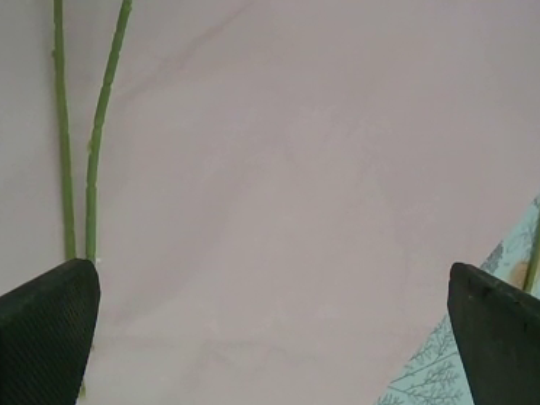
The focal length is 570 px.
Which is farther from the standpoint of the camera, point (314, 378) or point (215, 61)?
point (314, 378)

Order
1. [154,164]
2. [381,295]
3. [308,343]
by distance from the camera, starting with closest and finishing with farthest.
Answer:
[154,164], [308,343], [381,295]

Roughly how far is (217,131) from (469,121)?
0.682ft

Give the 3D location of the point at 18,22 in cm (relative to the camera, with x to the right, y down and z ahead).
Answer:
(-13.3, -9.5, 29.7)

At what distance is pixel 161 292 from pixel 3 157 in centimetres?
11.2

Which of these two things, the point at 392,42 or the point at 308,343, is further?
the point at 392,42

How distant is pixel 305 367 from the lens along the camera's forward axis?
1.208ft

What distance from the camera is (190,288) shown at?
1.099ft

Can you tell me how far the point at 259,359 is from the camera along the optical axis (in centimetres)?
35.4

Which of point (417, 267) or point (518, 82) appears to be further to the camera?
point (518, 82)

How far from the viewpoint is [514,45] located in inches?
18.17

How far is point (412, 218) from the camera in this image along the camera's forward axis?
1.342ft

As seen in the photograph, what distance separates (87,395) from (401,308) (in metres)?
0.216

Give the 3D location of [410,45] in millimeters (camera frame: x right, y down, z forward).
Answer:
(101, -114, 411)

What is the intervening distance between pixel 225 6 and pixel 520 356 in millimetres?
294

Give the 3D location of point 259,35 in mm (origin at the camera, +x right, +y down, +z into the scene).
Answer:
(-7, -105, 357)

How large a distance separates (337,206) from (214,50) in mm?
129

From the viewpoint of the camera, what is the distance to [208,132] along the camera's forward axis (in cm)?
34.1

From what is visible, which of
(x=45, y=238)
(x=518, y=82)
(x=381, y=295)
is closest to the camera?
(x=45, y=238)

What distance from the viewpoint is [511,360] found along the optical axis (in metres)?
0.108

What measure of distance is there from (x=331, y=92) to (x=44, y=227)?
7.85 inches

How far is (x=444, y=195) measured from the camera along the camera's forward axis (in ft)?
1.389

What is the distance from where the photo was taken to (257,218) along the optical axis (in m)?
0.355
